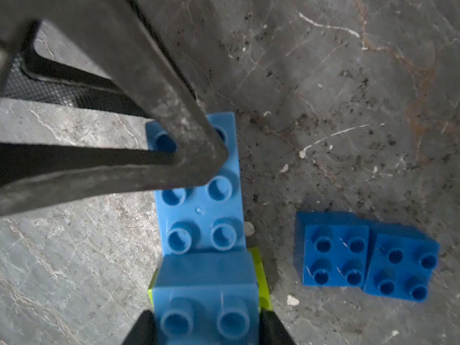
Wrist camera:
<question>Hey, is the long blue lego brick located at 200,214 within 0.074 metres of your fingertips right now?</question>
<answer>Yes.</answer>
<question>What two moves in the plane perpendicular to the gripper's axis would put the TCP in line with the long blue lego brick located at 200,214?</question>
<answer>Left: 0.005 metres and up: 0.028 metres.</answer>
